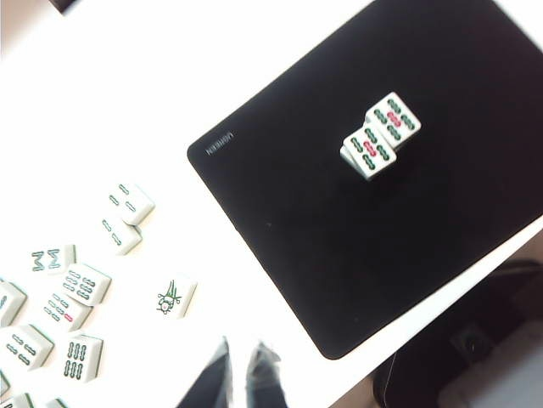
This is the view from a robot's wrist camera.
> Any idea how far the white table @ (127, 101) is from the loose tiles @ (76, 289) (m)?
Roughly 0.23 m.
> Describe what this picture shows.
Mahjong tiles are scattered on a white surface, with a few more set on a dark mat, seen from above a gripper.
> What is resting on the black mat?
A few mahjong tiles are resting on the black mat.
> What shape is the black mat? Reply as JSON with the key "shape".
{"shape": "rectangle with rounded corners"}
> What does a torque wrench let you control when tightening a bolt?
How much turning force is applied
